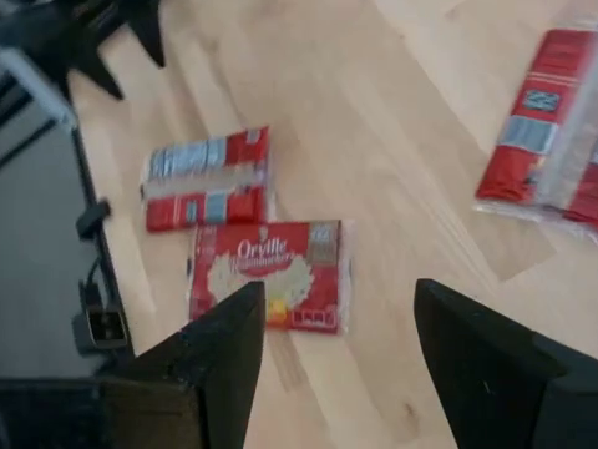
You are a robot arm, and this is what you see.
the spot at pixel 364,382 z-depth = 14 in
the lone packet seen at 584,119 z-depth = 12 in
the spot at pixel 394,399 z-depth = 13 in
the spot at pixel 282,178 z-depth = 17 in
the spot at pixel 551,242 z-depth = 12 in
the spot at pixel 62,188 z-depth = 22 in
